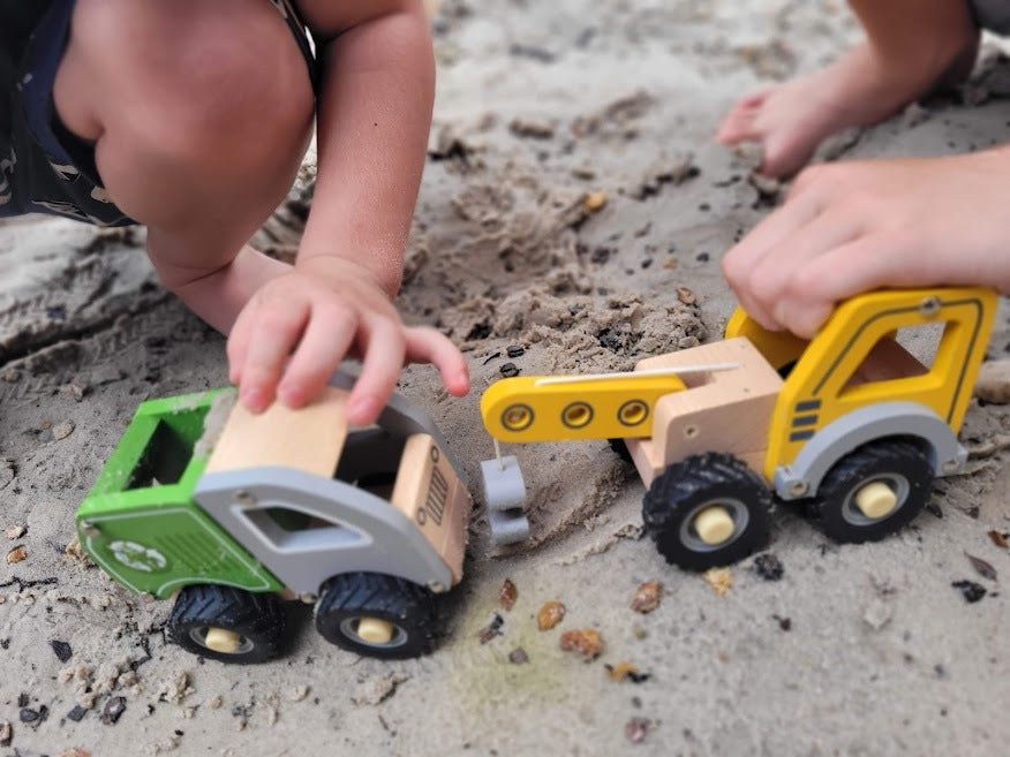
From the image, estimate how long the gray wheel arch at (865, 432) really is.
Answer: close to 7.2 cm
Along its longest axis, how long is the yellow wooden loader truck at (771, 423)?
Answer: Somewhere around 20.0 cm.
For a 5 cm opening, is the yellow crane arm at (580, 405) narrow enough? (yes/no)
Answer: Yes
